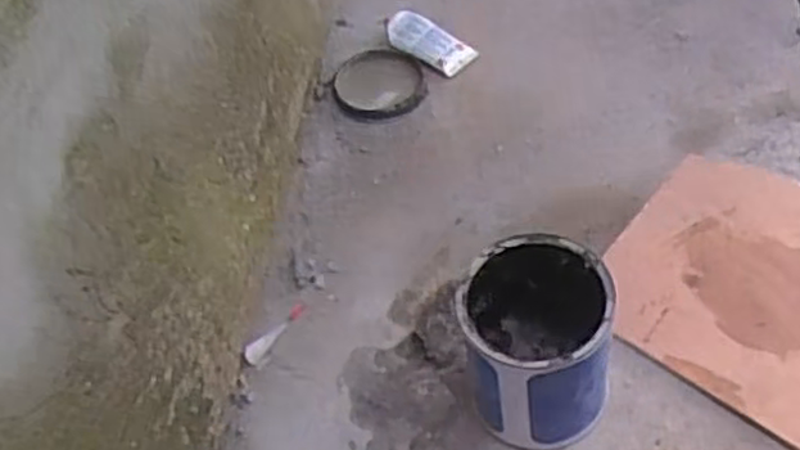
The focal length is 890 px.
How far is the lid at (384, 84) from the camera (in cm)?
84.3
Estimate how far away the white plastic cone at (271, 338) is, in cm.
69.0
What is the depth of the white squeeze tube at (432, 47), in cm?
86.2
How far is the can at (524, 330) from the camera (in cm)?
61.1
